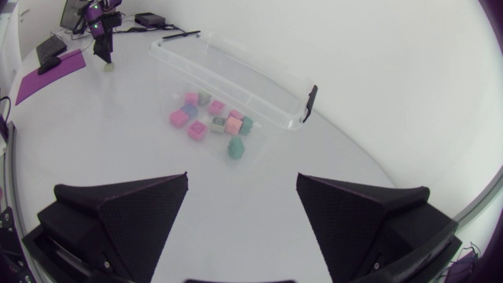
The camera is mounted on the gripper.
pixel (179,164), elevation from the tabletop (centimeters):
0.0
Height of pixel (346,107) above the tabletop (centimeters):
8.6
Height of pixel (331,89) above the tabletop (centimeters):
10.4
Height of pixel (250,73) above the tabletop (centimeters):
12.4
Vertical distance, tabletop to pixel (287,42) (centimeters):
17.1
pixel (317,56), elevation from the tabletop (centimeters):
18.1
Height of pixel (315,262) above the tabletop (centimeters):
0.0
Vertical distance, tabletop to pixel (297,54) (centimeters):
14.9
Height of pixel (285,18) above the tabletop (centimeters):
25.1
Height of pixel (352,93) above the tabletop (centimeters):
14.1
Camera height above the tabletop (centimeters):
29.1
